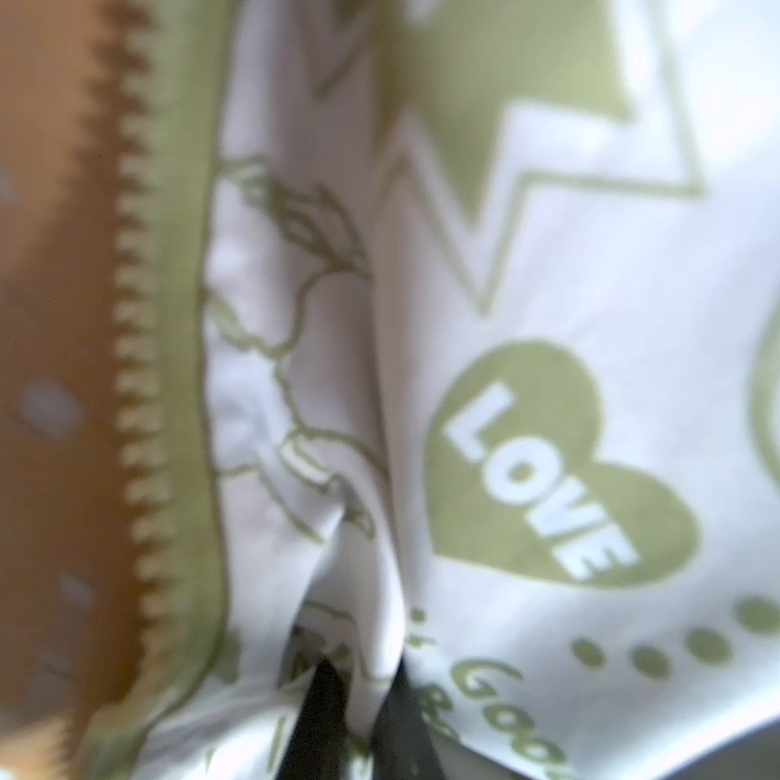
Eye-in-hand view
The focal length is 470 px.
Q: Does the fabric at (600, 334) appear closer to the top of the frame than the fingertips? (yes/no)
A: yes
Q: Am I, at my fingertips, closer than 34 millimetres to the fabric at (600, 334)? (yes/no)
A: no
